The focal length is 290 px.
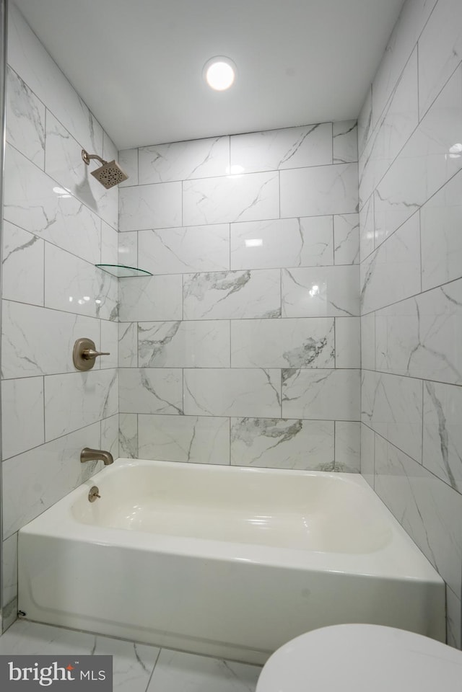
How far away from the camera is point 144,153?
1854 mm

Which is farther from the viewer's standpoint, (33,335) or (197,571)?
(33,335)

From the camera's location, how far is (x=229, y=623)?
0.97m

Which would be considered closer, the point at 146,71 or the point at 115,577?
the point at 115,577

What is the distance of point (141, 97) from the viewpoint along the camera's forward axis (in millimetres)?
1498

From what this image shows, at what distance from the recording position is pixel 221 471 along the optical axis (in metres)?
1.67

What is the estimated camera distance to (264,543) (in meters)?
1.46

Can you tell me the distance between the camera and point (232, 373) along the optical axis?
1717mm

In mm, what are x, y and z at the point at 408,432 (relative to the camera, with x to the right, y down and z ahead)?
(647, 313, 1052)

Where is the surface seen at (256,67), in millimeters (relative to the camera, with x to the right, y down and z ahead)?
(119, -1291, 1339)

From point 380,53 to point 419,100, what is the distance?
1.89ft

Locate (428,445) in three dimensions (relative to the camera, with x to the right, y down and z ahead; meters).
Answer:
(0.62, 0.32, 0.91)

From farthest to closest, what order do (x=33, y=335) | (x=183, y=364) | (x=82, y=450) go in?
(x=183, y=364)
(x=82, y=450)
(x=33, y=335)

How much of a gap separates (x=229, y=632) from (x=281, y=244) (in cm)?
173

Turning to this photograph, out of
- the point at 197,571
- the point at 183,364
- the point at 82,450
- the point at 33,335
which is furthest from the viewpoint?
the point at 183,364

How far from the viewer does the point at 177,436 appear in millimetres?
1771

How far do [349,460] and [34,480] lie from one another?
154 cm

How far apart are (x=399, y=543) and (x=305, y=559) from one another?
0.35 m

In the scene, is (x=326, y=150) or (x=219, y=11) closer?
(x=219, y=11)

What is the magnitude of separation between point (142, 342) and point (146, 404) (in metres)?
0.39

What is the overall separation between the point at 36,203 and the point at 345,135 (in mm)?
1637

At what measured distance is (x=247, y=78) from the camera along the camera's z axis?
139 cm

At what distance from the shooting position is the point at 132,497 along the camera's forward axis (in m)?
1.72
